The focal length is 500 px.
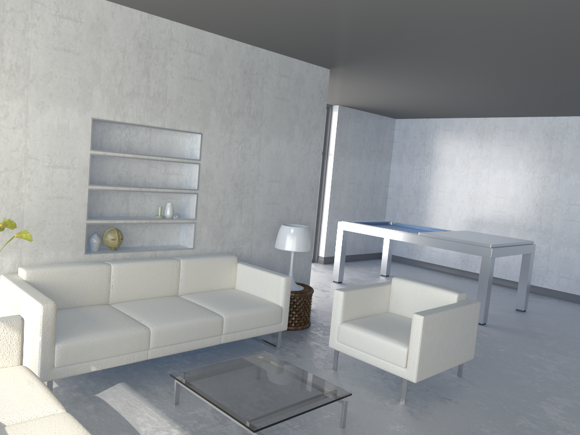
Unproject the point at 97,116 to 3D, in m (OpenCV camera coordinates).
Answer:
(-1.38, -0.72, 3.60)

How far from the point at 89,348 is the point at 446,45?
10.9ft

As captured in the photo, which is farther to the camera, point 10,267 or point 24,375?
point 10,267

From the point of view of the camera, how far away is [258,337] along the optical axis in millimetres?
4263

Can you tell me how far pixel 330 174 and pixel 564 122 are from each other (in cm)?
335

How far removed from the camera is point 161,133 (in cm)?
419

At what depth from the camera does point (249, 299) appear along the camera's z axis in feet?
13.1

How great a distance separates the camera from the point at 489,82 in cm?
514

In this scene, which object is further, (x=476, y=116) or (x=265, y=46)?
(x=476, y=116)

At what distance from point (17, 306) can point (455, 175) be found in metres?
6.71

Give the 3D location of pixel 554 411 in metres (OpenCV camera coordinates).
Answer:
(1.75, 1.28, 3.33)

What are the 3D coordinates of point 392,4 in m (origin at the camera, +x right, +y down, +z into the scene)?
(0.63, -1.31, 3.10)

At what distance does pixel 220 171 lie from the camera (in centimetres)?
440

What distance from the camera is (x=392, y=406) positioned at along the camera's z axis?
319 centimetres

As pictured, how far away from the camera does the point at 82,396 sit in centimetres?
295

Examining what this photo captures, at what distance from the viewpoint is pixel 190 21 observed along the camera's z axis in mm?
3868

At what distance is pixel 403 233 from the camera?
5.93 metres

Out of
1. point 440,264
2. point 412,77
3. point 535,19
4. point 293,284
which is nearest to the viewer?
point 535,19

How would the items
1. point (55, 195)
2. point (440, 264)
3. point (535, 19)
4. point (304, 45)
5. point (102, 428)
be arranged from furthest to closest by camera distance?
1. point (440, 264)
2. point (304, 45)
3. point (55, 195)
4. point (535, 19)
5. point (102, 428)

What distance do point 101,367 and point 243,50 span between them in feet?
9.30

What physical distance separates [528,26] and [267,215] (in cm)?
266

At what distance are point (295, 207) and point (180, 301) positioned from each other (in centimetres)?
173

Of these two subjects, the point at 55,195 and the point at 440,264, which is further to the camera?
the point at 440,264
